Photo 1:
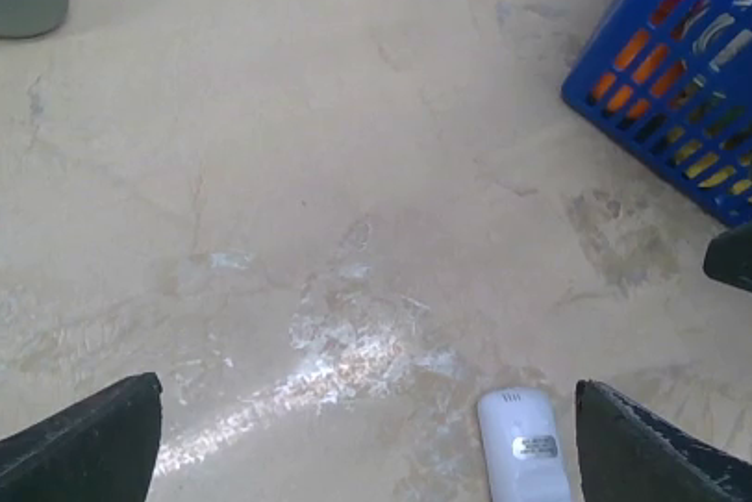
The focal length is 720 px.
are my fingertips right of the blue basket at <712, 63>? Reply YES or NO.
NO
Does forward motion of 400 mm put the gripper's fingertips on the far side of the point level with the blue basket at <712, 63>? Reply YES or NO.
YES
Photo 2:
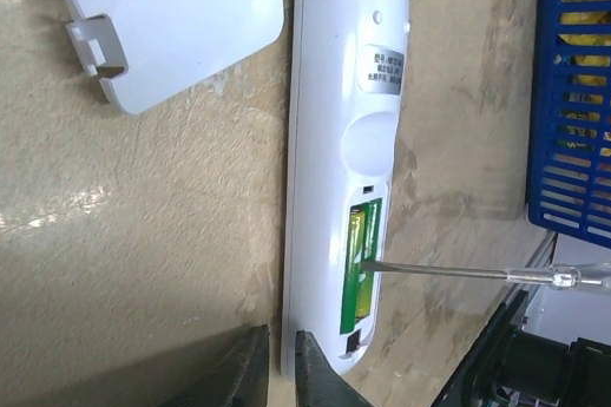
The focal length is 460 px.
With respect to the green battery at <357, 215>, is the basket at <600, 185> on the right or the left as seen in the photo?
Right
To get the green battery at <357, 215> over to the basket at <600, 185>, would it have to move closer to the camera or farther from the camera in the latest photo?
Farther
